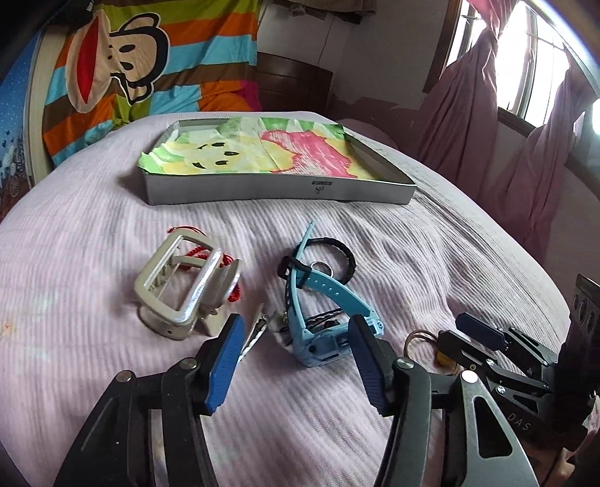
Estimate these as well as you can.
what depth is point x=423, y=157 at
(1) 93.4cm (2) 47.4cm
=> 1
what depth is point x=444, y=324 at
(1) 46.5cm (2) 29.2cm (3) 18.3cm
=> 3
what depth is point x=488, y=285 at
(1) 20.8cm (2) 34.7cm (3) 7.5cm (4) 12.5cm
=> 1
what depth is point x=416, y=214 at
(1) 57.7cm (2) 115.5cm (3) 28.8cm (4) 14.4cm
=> 3
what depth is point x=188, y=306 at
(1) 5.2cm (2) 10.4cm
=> 2
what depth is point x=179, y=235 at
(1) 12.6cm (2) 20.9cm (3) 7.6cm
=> 1
